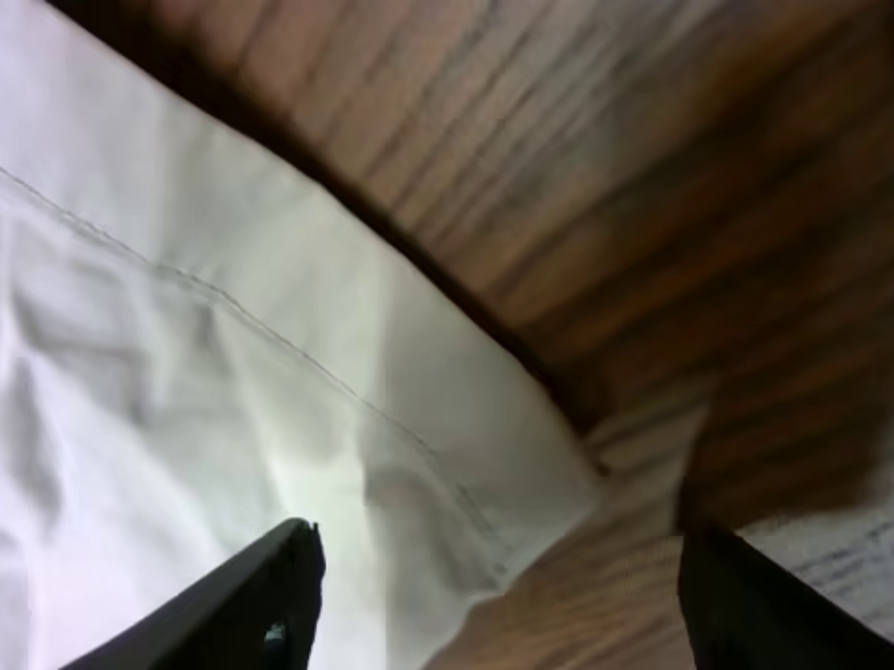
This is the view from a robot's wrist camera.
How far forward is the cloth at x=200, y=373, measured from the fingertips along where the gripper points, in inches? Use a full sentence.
The fingertips would draw even with the cloth at x=200, y=373 after a forward move of 1.4 inches.

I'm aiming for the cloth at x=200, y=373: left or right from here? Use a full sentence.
To bring the tool in line with the cloth at x=200, y=373, nudge it left.

